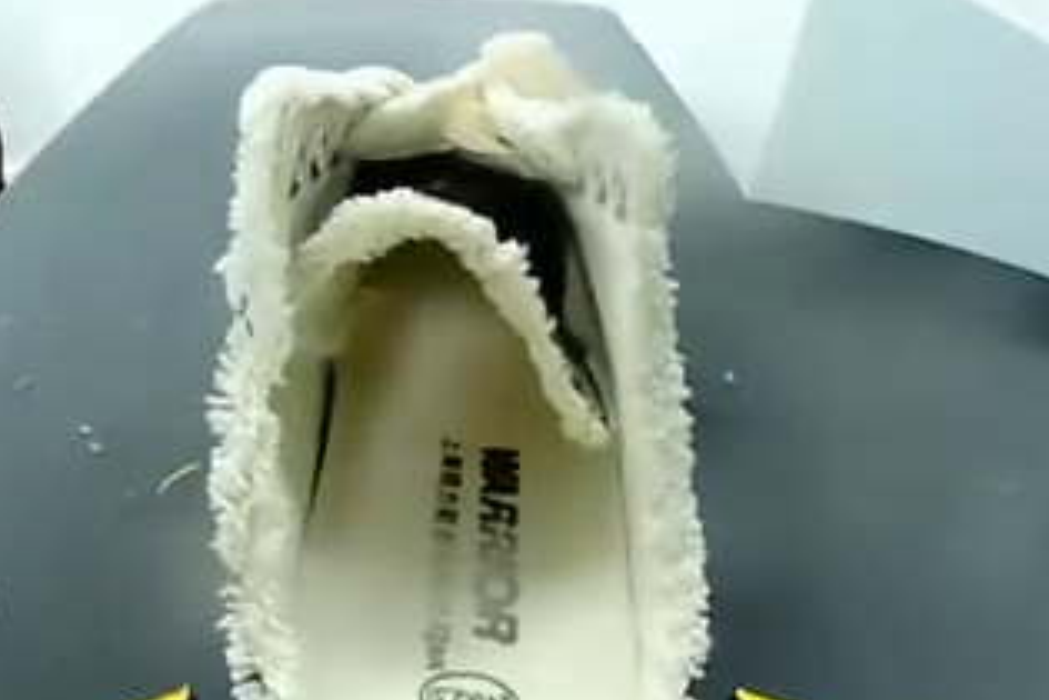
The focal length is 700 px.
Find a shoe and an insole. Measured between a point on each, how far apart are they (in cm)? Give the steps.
Shoe: pixel (447, 411), depth: about 15.8 cm
Insole: pixel (461, 568), depth: about 13.6 cm
Difference across the image: about 3.2 cm
Depth difference = 15.8 - 13.6 = 2.2 cm
Distance = sqrt(difference across the image^2 + depth difference^2) = sqrt(3.2^2 + 2.2^2) = 3.9 cm
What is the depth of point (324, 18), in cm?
46.1
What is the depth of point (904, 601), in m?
0.169
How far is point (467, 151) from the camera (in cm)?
17.1
